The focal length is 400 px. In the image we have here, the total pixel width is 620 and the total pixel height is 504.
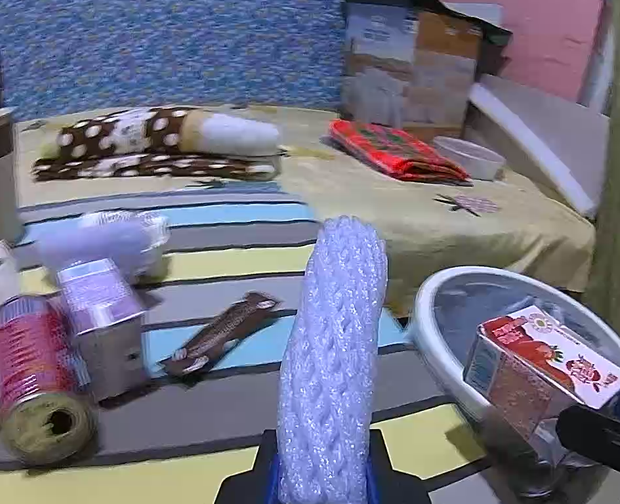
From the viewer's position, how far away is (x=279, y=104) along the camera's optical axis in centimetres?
149.5

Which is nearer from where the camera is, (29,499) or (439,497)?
(29,499)

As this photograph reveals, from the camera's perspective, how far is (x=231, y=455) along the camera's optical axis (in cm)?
17.9

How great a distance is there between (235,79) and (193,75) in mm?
155

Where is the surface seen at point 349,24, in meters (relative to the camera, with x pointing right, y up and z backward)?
(0.134, 0.871, -1.354)

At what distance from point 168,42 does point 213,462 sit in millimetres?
1416

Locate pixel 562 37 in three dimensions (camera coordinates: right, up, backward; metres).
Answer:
(0.805, 0.772, -1.024)

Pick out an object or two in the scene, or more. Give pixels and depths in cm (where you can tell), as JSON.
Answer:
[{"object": "foam net", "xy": [333, 362]}, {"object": "red can", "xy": [30, 366], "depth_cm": 14.9}, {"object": "striped bed", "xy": [224, 264], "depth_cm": 34.0}]

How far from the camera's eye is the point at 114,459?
6.45 inches

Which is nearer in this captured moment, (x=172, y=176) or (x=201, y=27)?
(x=172, y=176)

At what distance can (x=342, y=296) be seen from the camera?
0.125 meters

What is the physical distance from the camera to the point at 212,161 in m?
0.765

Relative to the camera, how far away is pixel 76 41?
107.3 cm

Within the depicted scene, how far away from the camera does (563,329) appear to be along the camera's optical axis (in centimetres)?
17.6

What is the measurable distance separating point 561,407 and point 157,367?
21.7 cm

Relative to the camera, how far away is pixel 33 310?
0.184 m

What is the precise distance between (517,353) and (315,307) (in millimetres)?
100

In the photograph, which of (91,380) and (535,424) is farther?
(91,380)
